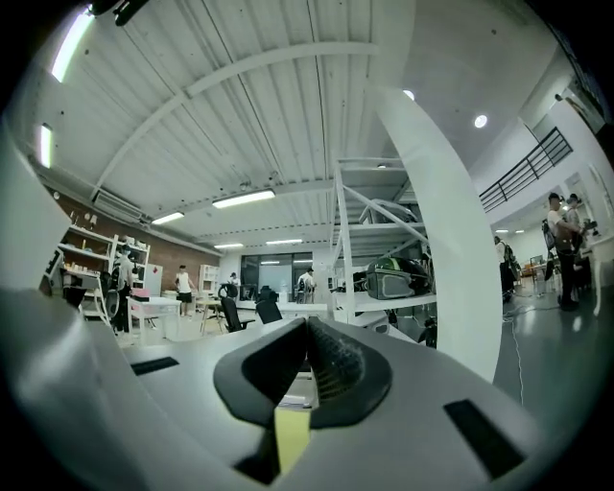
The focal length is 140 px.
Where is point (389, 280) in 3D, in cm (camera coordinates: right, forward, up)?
(45.4, 75.5, -18.9)

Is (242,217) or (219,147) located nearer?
(219,147)

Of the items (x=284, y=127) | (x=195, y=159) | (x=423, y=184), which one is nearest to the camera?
(x=423, y=184)

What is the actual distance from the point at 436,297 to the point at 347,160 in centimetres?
96.0

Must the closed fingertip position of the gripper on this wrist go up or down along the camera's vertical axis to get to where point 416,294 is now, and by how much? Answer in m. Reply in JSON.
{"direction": "down", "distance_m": 0.231}

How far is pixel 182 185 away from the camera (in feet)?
6.97

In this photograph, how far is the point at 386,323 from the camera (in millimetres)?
1089

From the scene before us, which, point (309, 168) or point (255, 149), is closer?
point (255, 149)

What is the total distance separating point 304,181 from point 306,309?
86.01 inches

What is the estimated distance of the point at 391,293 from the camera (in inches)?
28.92

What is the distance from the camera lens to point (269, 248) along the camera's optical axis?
5.04m

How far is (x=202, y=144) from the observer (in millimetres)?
1451

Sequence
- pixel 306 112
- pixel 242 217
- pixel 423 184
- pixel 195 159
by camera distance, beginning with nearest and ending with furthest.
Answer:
pixel 423 184 → pixel 306 112 → pixel 195 159 → pixel 242 217

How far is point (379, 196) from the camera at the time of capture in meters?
1.17

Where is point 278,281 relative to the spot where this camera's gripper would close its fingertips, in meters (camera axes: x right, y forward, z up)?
(-1.064, 4.817, -1.143)

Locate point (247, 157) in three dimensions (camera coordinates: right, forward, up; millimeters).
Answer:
(-915, 1834, 1318)

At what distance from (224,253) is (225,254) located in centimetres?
10.1

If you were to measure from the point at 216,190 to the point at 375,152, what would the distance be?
2885mm

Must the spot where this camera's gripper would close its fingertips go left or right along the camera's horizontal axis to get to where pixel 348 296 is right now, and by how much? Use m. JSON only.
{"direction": "right", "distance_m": 0.193}

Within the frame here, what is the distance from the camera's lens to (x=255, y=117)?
1259mm

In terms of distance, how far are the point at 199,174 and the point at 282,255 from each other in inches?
143.71

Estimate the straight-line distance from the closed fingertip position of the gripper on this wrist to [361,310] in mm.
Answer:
634

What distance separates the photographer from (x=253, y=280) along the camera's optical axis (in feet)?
16.12

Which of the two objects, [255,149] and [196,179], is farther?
[196,179]

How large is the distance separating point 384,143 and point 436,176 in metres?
1.63

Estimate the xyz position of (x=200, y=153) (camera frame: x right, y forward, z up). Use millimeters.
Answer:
(-1588, 1590, 1359)

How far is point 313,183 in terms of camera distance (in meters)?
2.41
